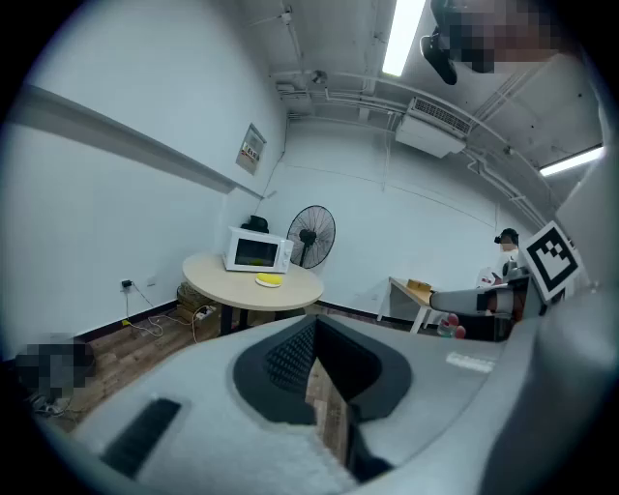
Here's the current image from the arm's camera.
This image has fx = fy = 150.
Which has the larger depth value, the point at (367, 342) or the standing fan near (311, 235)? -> the standing fan near (311, 235)
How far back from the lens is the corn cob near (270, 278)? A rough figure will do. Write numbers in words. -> eighty-five centimetres
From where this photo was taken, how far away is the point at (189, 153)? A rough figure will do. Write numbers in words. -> eighty-seven centimetres
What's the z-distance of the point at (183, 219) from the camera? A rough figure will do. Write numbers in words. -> one hundred fourteen centimetres
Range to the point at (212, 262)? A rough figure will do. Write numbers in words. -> ninety centimetres
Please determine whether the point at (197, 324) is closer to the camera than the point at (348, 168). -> yes
